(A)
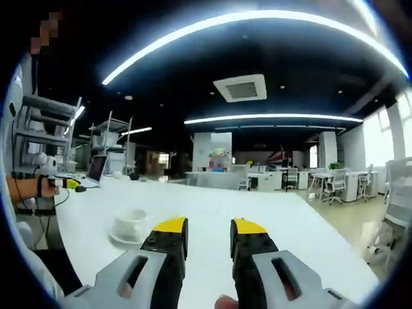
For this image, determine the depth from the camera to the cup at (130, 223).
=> 258 mm.
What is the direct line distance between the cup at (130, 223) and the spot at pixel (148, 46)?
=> 2088 mm.
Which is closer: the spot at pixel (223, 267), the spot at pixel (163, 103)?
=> The spot at pixel (223, 267).
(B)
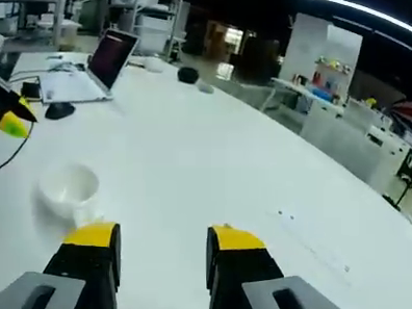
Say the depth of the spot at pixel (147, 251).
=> 313 mm.
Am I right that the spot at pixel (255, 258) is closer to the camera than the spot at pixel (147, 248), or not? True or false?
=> True.
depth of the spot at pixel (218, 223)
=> 419 mm.
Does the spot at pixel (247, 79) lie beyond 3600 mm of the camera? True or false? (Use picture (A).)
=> False.
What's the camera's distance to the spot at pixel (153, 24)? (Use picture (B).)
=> 2217 mm.
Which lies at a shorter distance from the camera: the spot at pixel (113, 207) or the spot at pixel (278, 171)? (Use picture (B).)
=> The spot at pixel (113, 207).
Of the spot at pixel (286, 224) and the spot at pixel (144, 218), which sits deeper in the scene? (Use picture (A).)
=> The spot at pixel (286, 224).
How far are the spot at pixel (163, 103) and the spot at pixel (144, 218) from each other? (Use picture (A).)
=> 3706 mm.
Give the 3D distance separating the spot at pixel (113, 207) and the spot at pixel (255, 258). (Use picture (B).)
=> 339 mm.
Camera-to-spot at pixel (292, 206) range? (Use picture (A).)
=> 579 mm.
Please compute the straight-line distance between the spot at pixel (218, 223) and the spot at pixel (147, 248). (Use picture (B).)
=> 153 mm.
